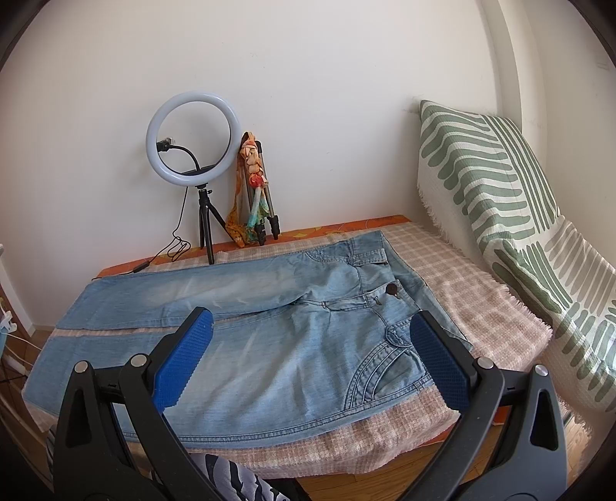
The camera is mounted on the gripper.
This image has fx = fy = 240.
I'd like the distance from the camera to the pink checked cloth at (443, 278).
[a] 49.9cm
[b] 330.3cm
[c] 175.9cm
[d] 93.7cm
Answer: a
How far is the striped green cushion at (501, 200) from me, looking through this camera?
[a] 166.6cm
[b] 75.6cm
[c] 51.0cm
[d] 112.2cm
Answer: c
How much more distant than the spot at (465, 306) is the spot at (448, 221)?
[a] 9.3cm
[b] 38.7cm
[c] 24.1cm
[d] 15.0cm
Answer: c
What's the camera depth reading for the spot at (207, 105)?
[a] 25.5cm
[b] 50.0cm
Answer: b
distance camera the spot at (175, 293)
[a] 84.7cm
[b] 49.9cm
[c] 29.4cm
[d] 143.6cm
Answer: b
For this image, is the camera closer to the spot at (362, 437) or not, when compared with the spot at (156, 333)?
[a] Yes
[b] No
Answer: a
